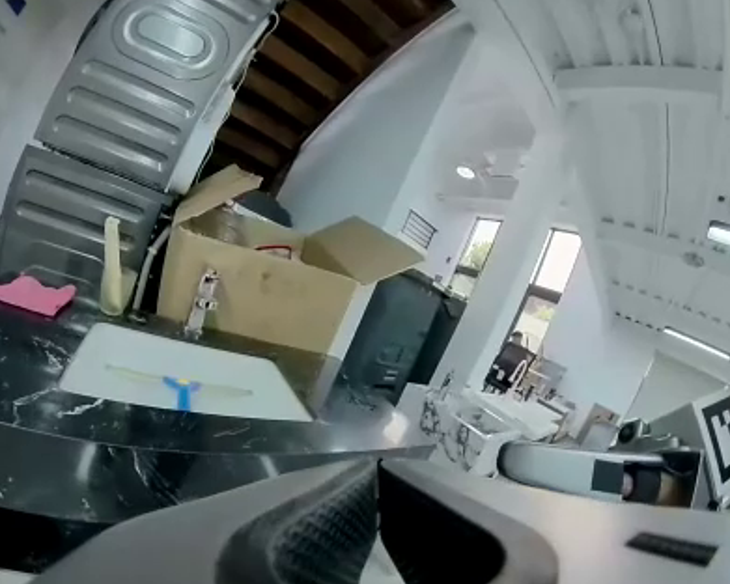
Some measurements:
The z-distance from the camera to the squeegee at pixel (180, 392) is 0.52 m.
The z-distance from the camera to the spot at pixel (211, 226) is 0.90 m.
The z-distance from the camera to the spot at pixel (185, 426) is 0.32 m.
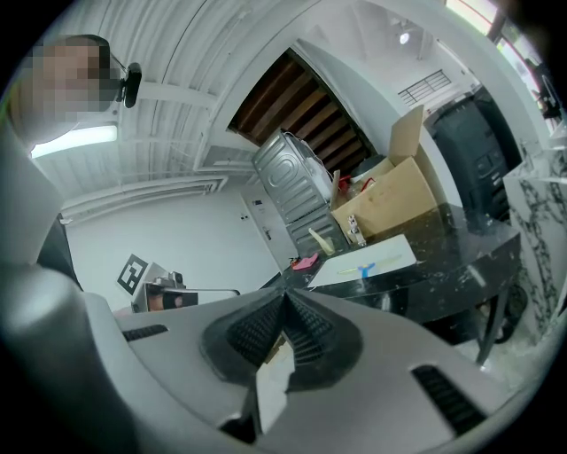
The z-distance from the camera to the squeegee at pixel (365, 269) is 0.58 m.
The z-distance from the camera to the spot at pixel (341, 154) is 2.12 m.
The z-distance from the camera to the spot at pixel (229, 133) is 1.56 m.
